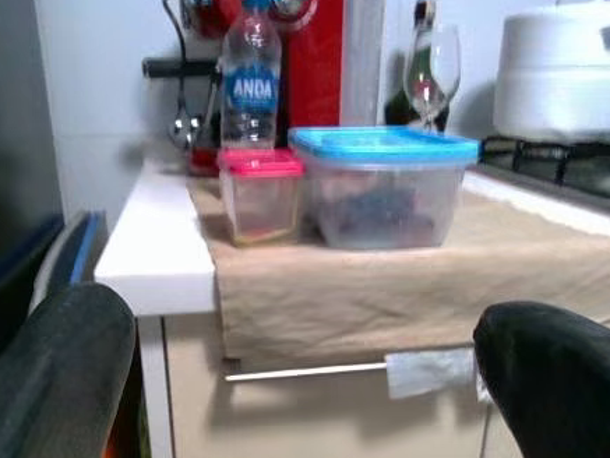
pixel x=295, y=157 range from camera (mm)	469
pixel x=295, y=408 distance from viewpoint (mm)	474
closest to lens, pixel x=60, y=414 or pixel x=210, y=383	pixel x=60, y=414
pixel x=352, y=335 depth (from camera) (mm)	442
